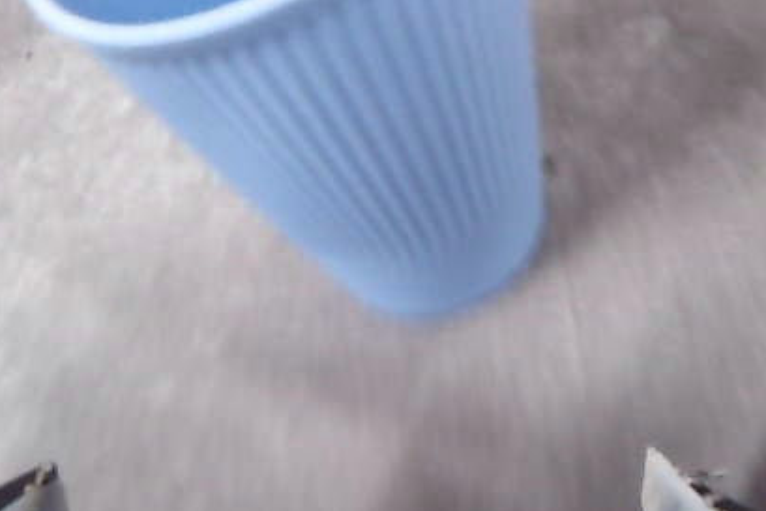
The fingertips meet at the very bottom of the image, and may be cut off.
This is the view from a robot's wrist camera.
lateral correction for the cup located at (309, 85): Left by 0.3 inches
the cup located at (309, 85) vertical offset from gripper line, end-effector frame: Up by 2.4 inches
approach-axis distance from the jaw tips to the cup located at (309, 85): 0.5 inches
